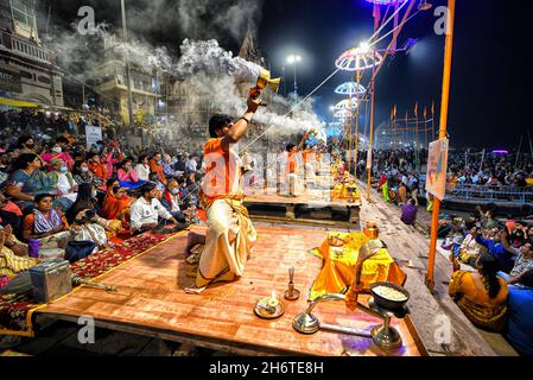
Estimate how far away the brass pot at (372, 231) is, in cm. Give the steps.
Edge pixels: (371, 222), (371, 239)
Physical span ≈ 25.5 cm
Apparent span = 239 − 222 = 17 px
Focal length ≈ 240 px
Depth = focal length × physical span / apparent span = 240 × 25.5 / 17 = 360.0 cm
